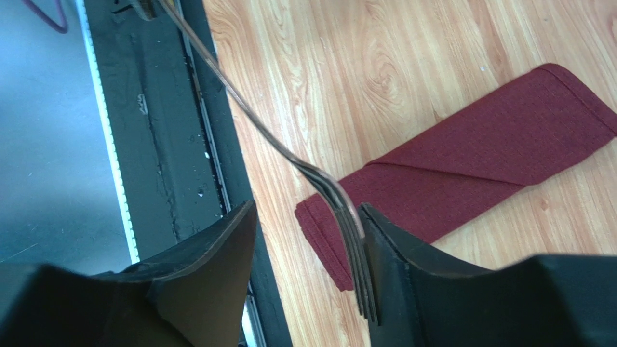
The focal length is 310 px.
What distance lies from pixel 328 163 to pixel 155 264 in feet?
0.82

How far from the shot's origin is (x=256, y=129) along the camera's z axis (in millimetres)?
336

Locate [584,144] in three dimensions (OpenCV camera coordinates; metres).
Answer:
(0.221, -0.022, 0.243)

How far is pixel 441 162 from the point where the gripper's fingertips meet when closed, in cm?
16.7

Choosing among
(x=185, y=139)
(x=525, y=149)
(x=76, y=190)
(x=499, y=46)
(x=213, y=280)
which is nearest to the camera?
(x=213, y=280)

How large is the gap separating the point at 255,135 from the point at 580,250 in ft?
1.04

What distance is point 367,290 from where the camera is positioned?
0.11 metres

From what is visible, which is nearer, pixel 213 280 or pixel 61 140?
pixel 213 280

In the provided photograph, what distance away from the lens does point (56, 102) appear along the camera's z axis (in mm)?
397

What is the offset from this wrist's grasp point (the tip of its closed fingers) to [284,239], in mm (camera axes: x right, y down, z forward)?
(-21, 53, 176)

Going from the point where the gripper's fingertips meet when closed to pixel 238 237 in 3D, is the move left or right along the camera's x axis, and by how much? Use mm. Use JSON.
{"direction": "left", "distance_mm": 22}

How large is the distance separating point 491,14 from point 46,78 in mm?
524

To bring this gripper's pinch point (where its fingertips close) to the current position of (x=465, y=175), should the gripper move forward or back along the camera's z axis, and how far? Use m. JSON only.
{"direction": "forward", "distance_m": 0.111}

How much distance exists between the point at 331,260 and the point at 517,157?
17.8cm

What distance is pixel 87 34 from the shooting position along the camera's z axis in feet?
1.27

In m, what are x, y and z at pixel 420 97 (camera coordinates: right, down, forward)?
(0.111, -0.072, 0.297)

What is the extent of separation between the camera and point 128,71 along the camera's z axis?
0.37 m

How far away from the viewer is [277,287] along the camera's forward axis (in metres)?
0.34

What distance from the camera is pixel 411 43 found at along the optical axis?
0.30m

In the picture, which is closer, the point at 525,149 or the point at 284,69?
the point at 525,149

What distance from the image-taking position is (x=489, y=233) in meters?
0.28

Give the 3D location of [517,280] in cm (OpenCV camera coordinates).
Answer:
(2.5, 1.3, 3.6)

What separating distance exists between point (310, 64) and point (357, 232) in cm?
24.1

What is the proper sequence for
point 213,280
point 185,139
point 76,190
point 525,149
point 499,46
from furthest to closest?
point 76,190, point 185,139, point 499,46, point 525,149, point 213,280

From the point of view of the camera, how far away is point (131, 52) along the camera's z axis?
373 millimetres

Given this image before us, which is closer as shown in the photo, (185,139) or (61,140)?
(185,139)

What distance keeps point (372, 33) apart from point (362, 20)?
18mm
